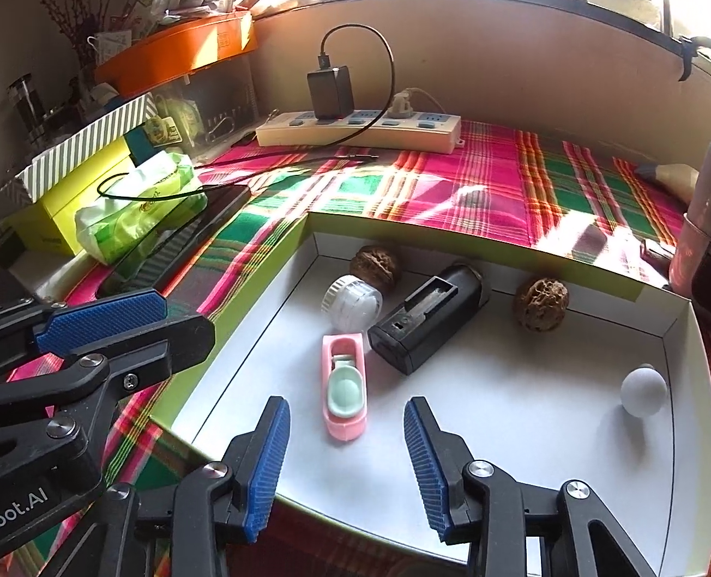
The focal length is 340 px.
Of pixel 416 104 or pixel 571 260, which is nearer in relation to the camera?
pixel 571 260

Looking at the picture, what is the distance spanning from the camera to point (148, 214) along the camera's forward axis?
0.903ft

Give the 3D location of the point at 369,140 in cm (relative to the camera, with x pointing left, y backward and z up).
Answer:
(-1.6, -35.2, 16.6)

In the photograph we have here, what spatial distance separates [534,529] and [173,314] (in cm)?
22.7

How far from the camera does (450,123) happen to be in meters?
0.329

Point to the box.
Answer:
(682, 447)

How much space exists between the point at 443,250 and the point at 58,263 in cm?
44.7

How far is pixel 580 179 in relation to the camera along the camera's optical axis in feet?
0.935

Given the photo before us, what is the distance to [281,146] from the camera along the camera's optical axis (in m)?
0.397

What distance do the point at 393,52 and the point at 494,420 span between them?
19.61 inches

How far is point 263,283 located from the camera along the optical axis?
17.2cm

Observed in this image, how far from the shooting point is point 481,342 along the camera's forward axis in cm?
15.9

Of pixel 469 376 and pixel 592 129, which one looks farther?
pixel 592 129

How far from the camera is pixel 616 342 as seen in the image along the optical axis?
0.145m

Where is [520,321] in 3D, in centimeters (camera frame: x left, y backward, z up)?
(-8.4, -15.5, -1.5)

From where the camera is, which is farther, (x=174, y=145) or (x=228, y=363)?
(x=174, y=145)

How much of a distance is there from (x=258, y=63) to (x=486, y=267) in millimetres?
554

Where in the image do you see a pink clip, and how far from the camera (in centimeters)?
(344,392), 12.6 centimeters

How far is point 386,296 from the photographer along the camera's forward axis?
0.612 ft
